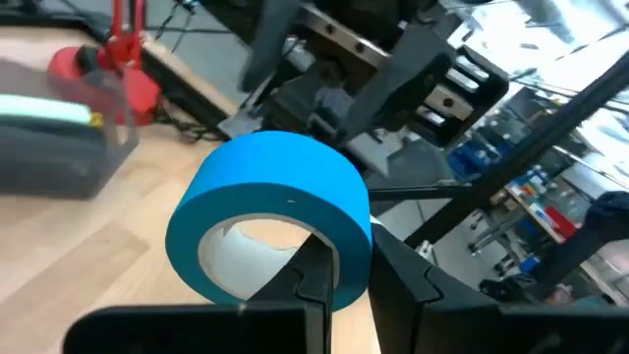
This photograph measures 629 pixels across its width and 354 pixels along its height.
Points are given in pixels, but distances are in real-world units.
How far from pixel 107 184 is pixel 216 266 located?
0.33 m

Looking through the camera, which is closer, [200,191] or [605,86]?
[200,191]

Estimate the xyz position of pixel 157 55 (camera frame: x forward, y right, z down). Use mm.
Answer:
(652, -329, -258)

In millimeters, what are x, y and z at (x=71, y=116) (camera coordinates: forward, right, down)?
(315, -246, -64)

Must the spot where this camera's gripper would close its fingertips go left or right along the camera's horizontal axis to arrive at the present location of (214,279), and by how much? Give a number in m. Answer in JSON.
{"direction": "left", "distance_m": 0.043}

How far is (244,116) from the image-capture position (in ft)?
2.20

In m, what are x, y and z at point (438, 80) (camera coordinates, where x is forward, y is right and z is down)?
(0.172, 0.066, -0.054)

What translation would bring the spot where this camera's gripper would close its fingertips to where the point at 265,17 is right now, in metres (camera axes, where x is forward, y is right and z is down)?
(0.034, -0.033, -0.093)

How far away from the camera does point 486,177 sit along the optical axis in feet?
1.81

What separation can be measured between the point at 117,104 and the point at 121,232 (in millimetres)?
149

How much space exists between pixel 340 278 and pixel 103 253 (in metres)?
0.30

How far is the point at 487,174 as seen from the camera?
0.55 m

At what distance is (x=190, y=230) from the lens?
3.37 inches

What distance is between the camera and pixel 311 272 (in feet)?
0.23

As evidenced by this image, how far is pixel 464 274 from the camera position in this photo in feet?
10.83

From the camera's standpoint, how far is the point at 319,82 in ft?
0.67

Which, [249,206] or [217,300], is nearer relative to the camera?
[249,206]

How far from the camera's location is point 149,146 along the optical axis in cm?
45.1

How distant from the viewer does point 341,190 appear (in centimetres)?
8.6

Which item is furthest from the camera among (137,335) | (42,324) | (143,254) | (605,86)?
(605,86)

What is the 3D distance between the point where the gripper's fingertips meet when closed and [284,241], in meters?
0.40

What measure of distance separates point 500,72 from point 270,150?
0.501ft

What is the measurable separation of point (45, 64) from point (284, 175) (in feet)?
1.73

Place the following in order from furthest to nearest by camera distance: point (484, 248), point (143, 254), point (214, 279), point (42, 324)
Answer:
point (484, 248) > point (143, 254) > point (42, 324) > point (214, 279)

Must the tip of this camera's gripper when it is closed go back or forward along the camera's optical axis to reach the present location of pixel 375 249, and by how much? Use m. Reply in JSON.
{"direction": "back", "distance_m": 0.022}

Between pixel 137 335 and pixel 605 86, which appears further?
pixel 605 86

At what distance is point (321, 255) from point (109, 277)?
291 millimetres
